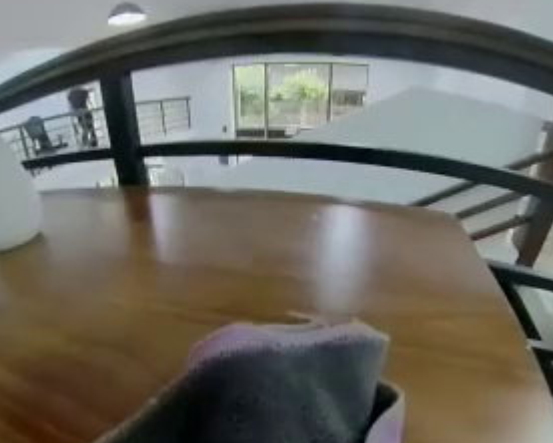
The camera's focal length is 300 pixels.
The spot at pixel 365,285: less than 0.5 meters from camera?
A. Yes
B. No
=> A. Yes
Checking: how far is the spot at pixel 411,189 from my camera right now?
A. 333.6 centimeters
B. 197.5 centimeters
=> B. 197.5 centimeters
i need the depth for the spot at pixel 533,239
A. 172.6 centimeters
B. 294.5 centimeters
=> A. 172.6 centimeters
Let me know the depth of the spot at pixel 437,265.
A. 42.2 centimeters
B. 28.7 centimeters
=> B. 28.7 centimeters
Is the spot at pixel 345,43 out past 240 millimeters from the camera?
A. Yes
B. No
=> A. Yes
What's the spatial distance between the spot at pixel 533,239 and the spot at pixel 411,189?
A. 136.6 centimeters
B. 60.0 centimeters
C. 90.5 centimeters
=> C. 90.5 centimeters
